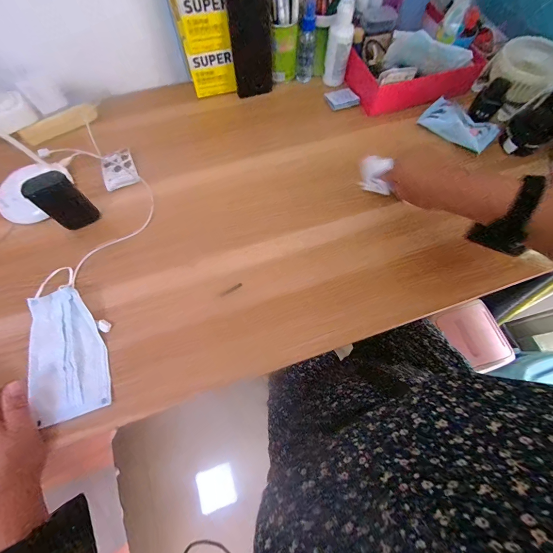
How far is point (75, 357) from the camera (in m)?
0.354
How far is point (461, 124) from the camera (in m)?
0.484
